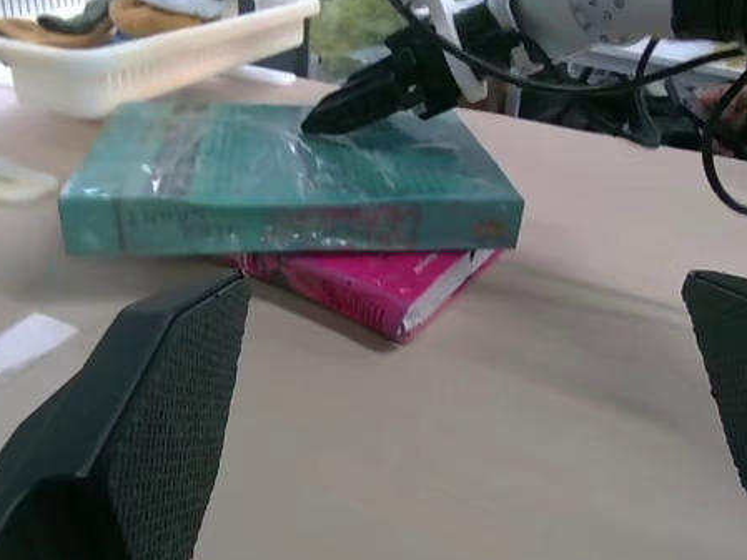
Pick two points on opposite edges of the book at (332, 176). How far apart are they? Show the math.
Physical size: about 23.8 cm
Opposite edges: (70, 176), (506, 176)
Size in pixels = 506 - 70 = 436 px
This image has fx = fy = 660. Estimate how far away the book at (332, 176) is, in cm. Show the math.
Distance = focal length * physical size / size in pixels = 660 * 23.8 / 436 = 36.0 cm
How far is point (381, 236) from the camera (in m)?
0.354
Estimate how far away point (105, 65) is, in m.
0.416
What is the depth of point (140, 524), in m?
0.064
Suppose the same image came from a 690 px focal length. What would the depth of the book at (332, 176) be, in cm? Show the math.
Distance = focal length * physical size / size in pixels = 690 * 23.8 / 436 = 37.7 cm
